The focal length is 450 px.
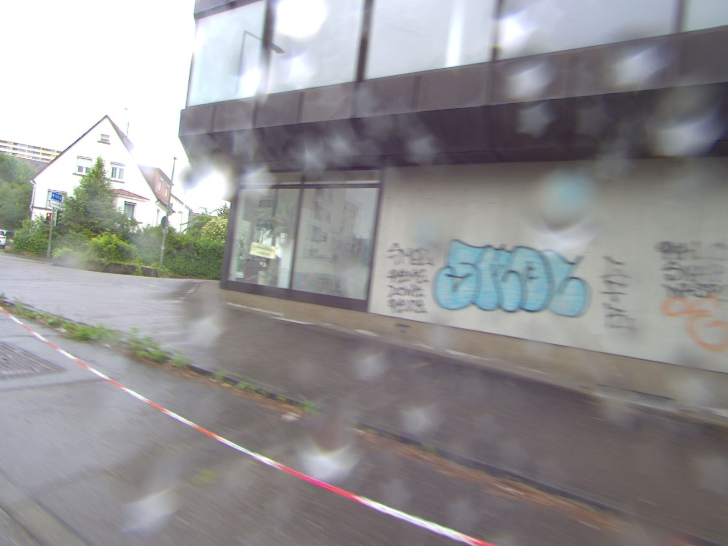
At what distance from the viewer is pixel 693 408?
5909 mm

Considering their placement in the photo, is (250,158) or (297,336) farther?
(250,158)

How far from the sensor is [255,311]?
1094cm

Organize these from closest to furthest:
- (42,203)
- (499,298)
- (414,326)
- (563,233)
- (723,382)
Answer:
(723,382), (563,233), (499,298), (414,326), (42,203)

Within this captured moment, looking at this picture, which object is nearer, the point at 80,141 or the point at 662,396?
the point at 662,396

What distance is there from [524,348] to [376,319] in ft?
9.76

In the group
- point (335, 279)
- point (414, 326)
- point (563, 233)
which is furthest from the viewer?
point (335, 279)

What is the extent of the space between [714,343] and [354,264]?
7608 mm

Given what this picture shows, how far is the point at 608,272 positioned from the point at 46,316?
360 inches

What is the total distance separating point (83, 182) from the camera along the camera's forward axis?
112 feet

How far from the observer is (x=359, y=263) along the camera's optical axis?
37.5 feet

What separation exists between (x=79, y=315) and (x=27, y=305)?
1405mm

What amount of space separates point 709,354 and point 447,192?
4837 mm

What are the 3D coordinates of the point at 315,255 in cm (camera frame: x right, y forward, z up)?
(-116, 1091, 40)

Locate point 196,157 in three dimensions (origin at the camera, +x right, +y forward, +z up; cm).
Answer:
(-400, 1105, 265)

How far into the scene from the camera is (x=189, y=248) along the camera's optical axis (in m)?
35.2

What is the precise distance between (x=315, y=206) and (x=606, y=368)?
706cm

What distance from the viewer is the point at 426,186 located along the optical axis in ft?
28.8

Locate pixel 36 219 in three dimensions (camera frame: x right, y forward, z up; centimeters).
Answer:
(-2455, 3519, 385)

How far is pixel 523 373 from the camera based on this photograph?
732 centimetres

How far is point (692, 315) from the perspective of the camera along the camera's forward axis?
6.23m

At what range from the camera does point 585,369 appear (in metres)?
6.94

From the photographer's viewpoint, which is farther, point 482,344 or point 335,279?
point 335,279
